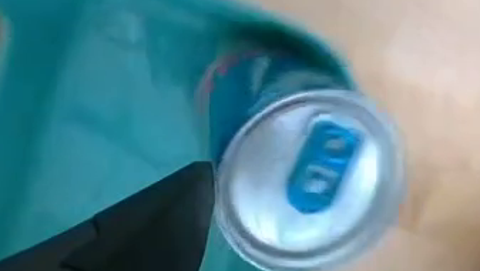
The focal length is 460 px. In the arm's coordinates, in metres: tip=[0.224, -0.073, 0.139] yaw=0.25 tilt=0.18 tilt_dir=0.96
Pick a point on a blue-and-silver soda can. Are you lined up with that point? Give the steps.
Blue-and-silver soda can: pixel (302, 137)
Where the gripper would land: (337, 149)
Gap right in the image ≈ -0.009 m
Gap up in the image ≈ 0.003 m
Image right, in the arm's axes = (cos(yaw), sin(yaw)) = (cos(0.25), sin(0.25)) = (0.969, 0.247)
Image up, in the arm's axes = (-sin(yaw), cos(yaw)) = (-0.247, 0.969)
Move = gap right × image right + gap up × image up = -0.009 × (0.969, 0.247) + 0.003 × (-0.247, 0.969) = (-0.009, 0.001) m
New position = tip + move = (0.224, -0.073) + (-0.009, 0.001) = (0.215, -0.072) m
Length of the move = √((-0.009)² + 0.001²) = 0.009 m
Lined up (within 0.02 m)? 0.009 < 0.02, so yes
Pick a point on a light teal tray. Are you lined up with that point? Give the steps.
Light teal tray: pixel (116, 32)
Where the gripper would land: (337, 149)
Gap right in the image ≈ -0.087 m
Gap up in the image ≈ 0.022 m
Image right, in the arm's axes = (cos(yaw), sin(yaw)) = (cos(0.25), sin(0.25)) = (0.969, 0.247)
Image up, in the arm's axes = (-sin(yaw), cos(yaw)) = (-0.247, 0.969)
Move = gap right × image right + gap up × image up = -0.087 × (0.969, 0.247) + 0.022 × (-0.247, 0.969) = (-0.090, 0.000) m
New position = tip + move = (0.224, -0.073) + (-0.090, 0.000) = (0.134, -0.073) m
Length of the move = √((-0.090)² + 0.000²) = 0.090 m
Lined up (within 0.02 m)? 0.090 ≥ 0.02, so no
